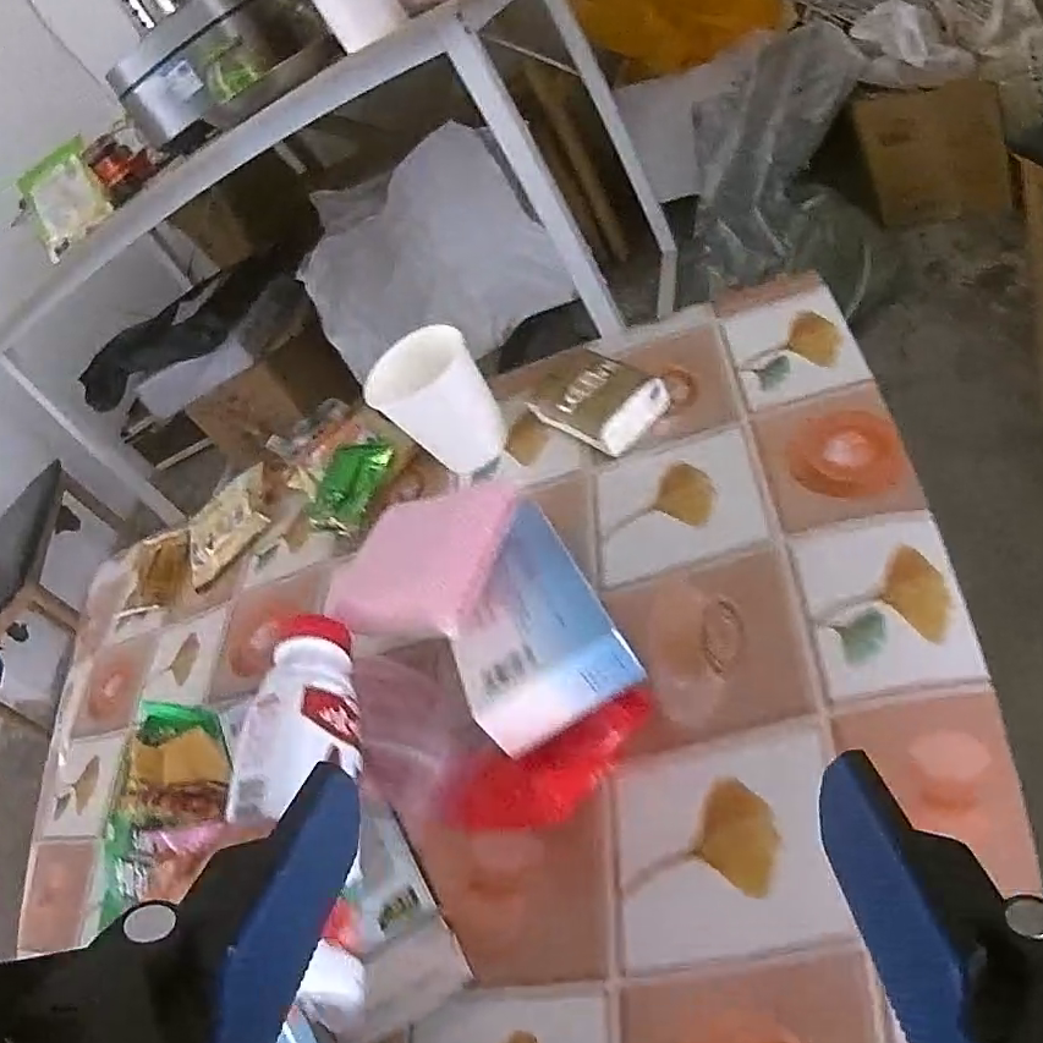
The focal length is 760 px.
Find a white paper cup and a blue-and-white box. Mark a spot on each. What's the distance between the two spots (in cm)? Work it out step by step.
White paper cup: at (439, 395), depth: about 44.5 cm
Blue-and-white box: at (542, 642), depth: about 32.8 cm
Gap across the image: about 15.6 cm
Depth gap = 44.5 - 32.8 = 11.7 cm
Total distance = sqrt(gap across the image^2 + depth gap^2) = sqrt(15.6^2 + 11.7^2) = 19.5 cm
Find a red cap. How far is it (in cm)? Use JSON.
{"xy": [313, 629], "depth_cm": 36.7}
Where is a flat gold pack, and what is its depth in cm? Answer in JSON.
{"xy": [604, 404], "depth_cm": 44.5}
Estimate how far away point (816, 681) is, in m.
0.31
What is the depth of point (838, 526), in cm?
35.8
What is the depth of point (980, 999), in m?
0.06
